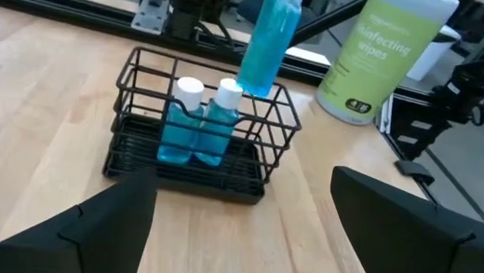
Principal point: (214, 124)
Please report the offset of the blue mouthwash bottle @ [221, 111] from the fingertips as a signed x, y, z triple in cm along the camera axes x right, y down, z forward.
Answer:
(-0.4, -3.0, 15.5)
